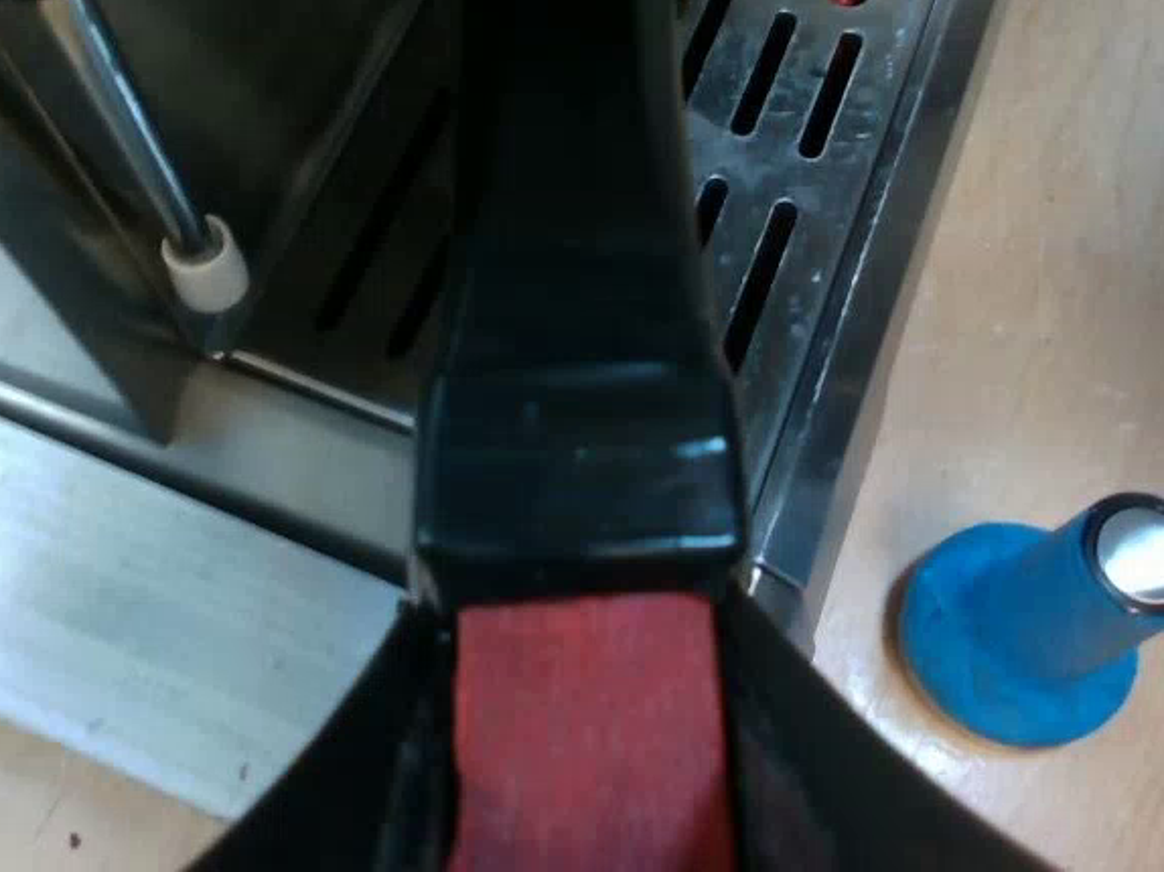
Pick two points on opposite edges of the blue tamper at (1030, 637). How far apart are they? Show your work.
Real span ≈ 4.9 cm
Endpoints: (1030, 526), (1030, 747)
Span in pixels = 747 - 526 = 221 px
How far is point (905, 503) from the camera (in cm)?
29.8
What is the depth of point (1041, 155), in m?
0.341
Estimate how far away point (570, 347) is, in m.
0.097
